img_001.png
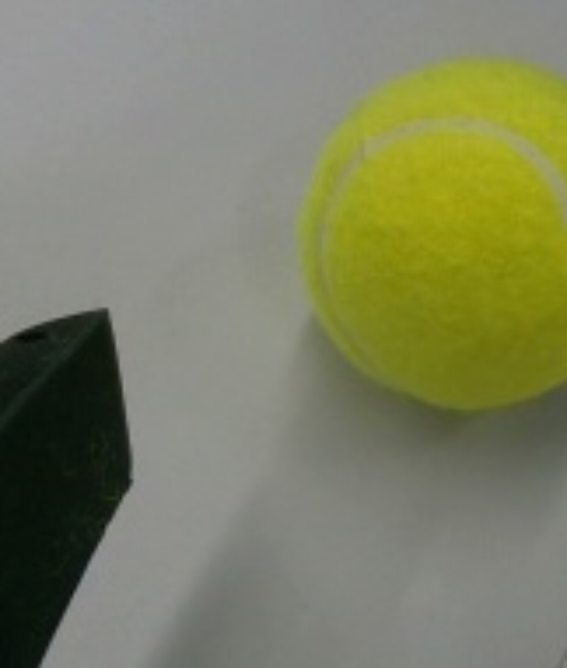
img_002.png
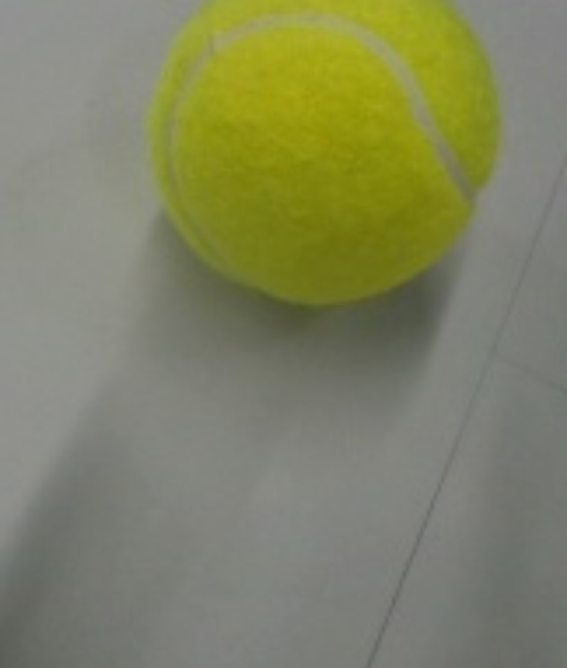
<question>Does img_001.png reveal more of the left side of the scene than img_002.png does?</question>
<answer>yes</answer>
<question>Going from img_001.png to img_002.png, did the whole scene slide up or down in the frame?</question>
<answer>up</answer>
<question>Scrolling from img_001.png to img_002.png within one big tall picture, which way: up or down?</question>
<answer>down</answer>
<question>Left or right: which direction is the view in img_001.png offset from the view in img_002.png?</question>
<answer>left</answer>
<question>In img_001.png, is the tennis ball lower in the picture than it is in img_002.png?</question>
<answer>yes</answer>
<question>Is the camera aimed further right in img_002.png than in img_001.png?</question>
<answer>yes</answer>
